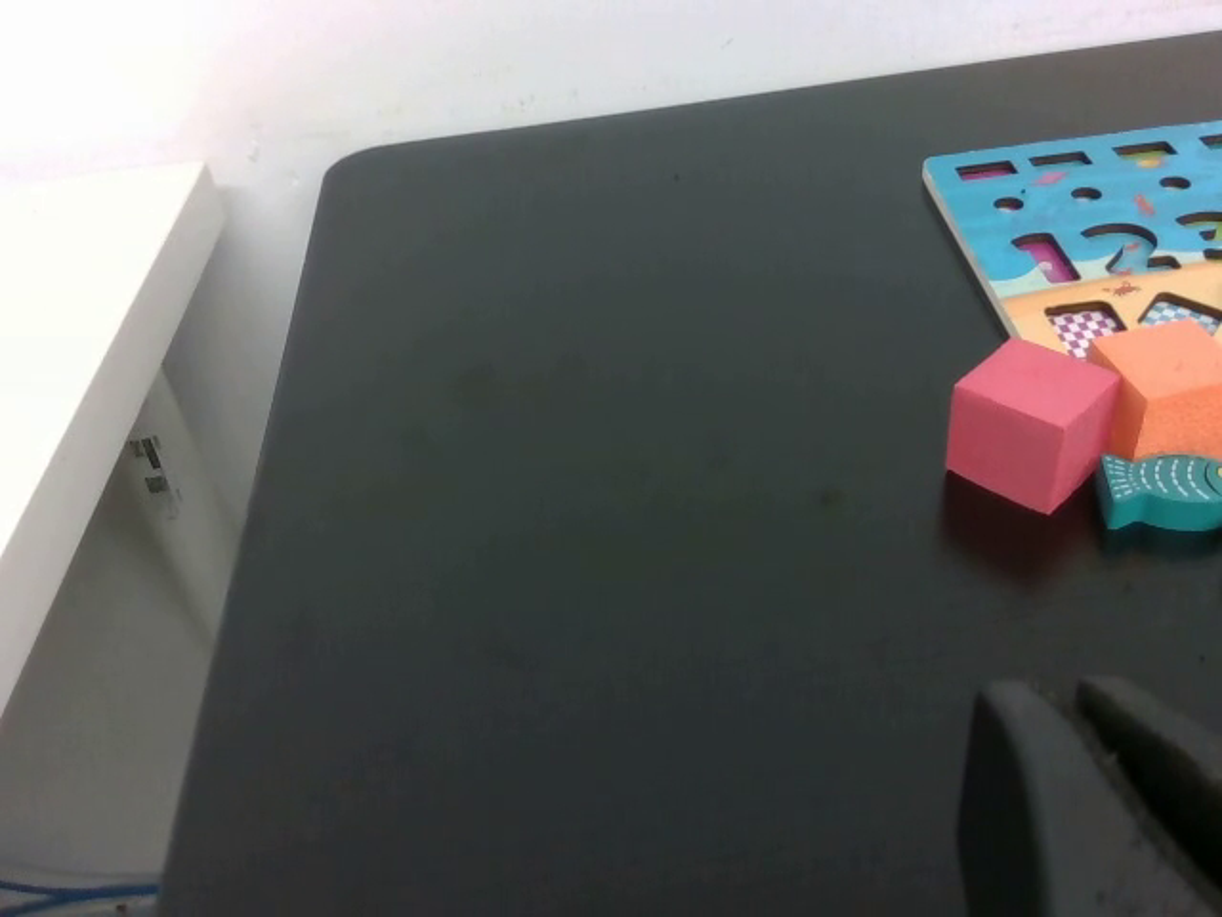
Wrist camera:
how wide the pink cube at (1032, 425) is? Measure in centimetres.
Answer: about 5.0 cm
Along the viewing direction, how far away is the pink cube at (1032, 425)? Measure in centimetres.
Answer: about 34.7 cm
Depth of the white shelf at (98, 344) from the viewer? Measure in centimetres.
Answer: about 49.6 cm
